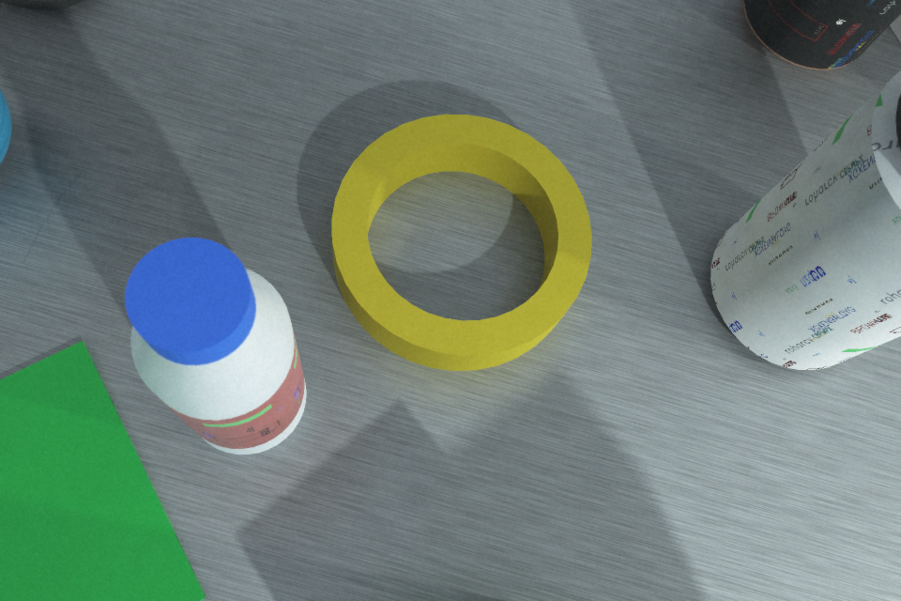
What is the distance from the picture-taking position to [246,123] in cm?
34.8

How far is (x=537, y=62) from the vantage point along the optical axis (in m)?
0.38

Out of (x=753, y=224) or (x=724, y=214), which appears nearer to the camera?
(x=753, y=224)

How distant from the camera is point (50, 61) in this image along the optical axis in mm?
347

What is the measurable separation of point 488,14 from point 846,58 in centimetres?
17.1

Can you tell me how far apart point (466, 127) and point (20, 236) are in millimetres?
184

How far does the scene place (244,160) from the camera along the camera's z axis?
13.48 inches

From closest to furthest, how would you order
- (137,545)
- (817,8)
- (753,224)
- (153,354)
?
(153,354) → (137,545) → (753,224) → (817,8)

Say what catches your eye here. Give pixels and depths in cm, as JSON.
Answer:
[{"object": "bottle", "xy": [216, 345], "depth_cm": 19.6}]

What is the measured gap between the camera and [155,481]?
11.67 inches

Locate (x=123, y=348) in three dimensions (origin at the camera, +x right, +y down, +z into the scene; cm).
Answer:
(-12.6, 1.9, 31.1)

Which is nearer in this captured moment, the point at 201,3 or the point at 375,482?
the point at 375,482

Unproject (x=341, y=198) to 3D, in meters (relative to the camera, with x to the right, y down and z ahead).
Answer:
(-0.043, -0.040, 0.315)

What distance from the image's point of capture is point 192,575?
28.5 cm

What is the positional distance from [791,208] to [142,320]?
0.21 m

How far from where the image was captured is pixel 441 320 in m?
0.30

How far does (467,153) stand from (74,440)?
188 mm

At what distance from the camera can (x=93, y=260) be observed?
0.32 metres
